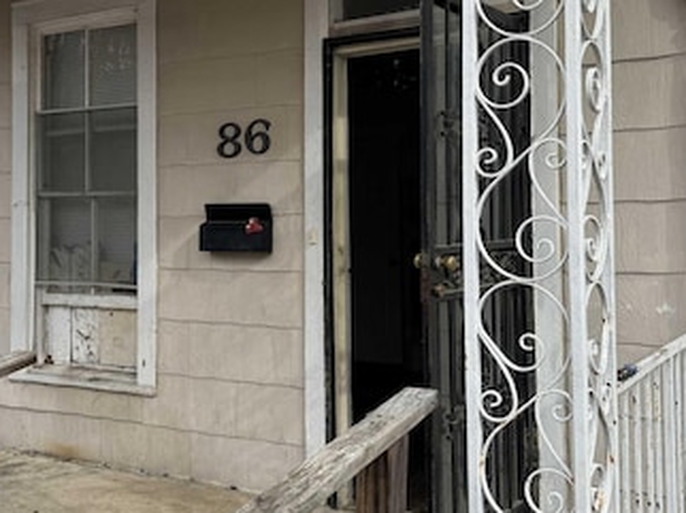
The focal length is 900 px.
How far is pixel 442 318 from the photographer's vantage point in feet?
9.09

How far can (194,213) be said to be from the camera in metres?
4.05

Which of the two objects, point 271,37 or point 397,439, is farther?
point 271,37

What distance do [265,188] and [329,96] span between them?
492 mm

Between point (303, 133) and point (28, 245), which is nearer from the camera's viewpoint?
point (303, 133)

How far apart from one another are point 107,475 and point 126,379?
0.44 meters

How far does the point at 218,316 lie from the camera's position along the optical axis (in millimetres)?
4002

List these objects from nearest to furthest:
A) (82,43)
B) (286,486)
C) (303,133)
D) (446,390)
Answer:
(286,486) < (446,390) < (303,133) < (82,43)

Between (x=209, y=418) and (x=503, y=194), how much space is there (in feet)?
5.74

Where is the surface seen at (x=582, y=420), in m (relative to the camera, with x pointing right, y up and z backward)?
(0.47, -0.32, -1.87)

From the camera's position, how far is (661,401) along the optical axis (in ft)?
7.83

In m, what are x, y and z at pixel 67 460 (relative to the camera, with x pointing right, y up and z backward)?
(-1.36, -1.01, -4.40)

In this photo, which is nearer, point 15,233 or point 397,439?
point 397,439

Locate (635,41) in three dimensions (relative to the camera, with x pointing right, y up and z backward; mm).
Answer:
(956, 711, -3020)

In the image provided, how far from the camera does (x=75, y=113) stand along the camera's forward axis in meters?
4.46

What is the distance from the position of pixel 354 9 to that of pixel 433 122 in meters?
1.25

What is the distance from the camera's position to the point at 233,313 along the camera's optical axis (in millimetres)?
3966

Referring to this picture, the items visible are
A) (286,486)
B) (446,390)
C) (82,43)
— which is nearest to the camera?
(286,486)

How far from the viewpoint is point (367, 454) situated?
1.60 metres

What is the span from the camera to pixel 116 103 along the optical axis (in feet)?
14.3

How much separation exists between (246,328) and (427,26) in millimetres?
1825

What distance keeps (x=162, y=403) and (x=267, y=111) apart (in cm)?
143

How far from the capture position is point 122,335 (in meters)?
4.35
